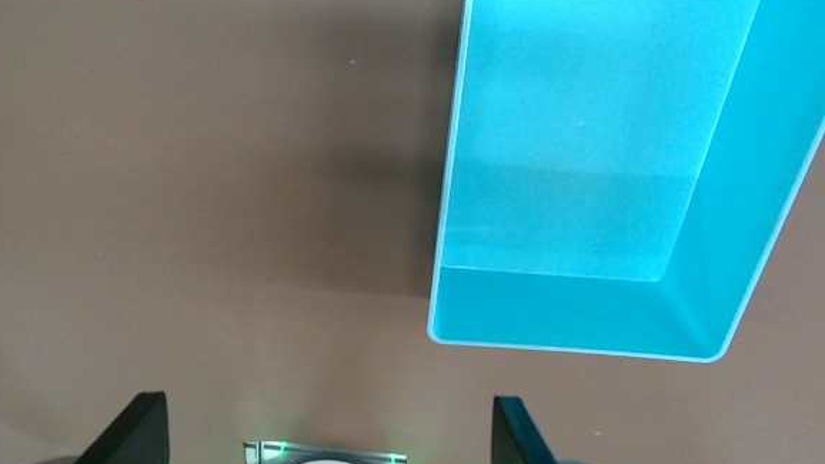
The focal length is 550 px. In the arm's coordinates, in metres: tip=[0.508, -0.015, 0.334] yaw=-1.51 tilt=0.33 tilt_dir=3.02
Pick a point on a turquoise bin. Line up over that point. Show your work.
Turquoise bin: at (640, 113)
Where the gripper would land: (378, 109)
Offset right in the picture ≈ 0.217 m
Offset up in the picture ≈ -0.001 m
Picture right, in the arm's axes = (cos(yaw), sin(yaw)) = (cos(-1.51), sin(-1.51)) = (0.061, -0.998)
Picture up, in the arm's axes = (-sin(yaw), cos(yaw)) = (0.998, 0.061)
Move = offset right · picture right + offset up · picture up = 0.217 · (0.061, -0.998) + (-0.001) · (0.998, 0.061) = (0.012, -0.217) m
Goal = tip + move = (0.508, -0.015) + (0.012, -0.217) = (0.520, -0.232) m
Distance to move = √(0.012² + (-0.217)²) = 0.217 m
Lined up before the move (within 0.02 m)? 0.217 ≥ 0.02, so no
